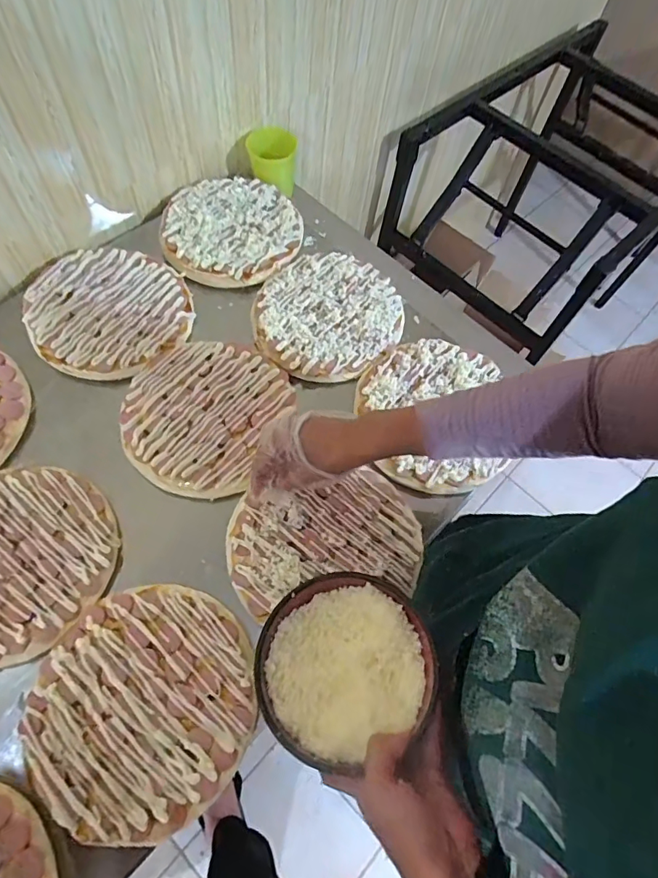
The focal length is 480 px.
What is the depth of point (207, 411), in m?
0.57
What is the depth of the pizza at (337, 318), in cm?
64.2
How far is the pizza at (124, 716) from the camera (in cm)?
43.8
